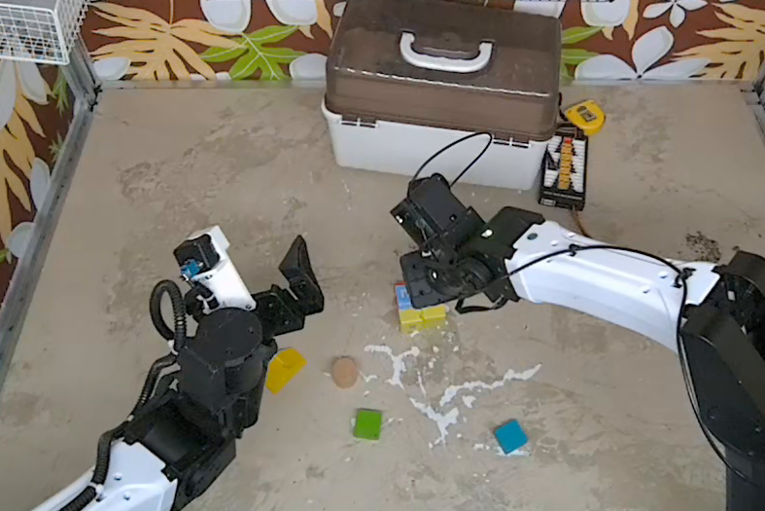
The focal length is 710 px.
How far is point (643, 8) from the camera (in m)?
1.15
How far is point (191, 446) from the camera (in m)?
0.61
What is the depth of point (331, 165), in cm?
110.5
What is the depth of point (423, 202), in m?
0.72
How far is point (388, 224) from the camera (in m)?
1.05
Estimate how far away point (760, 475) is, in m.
0.55
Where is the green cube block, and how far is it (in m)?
(367, 422), 0.871 m
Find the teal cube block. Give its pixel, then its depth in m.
(511, 436), 0.863 m
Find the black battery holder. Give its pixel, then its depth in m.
(565, 164), 1.103 m
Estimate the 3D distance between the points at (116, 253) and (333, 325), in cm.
33.5
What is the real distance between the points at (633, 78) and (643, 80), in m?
0.02
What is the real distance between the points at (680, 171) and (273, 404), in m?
0.71
